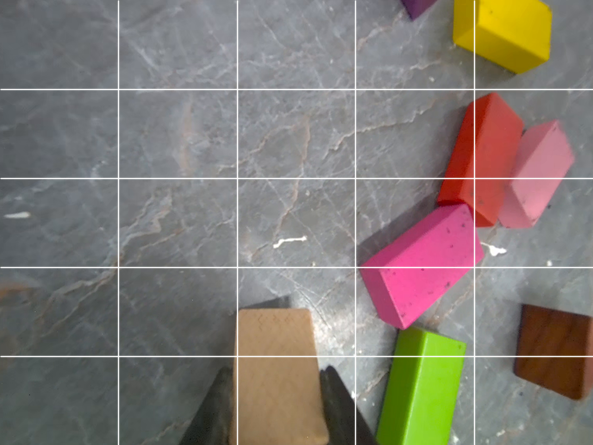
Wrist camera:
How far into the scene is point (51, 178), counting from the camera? 7.8 centimeters
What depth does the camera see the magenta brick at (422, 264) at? 12.2 centimeters
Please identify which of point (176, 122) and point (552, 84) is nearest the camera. point (176, 122)
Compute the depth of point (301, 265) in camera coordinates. 11.3 centimeters
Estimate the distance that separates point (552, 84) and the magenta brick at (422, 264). 17.8 centimeters
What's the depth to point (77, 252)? 8.0 centimeters
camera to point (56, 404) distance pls 7.6 centimeters
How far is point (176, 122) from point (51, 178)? 4.3 centimeters
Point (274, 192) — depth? 10.9 centimeters
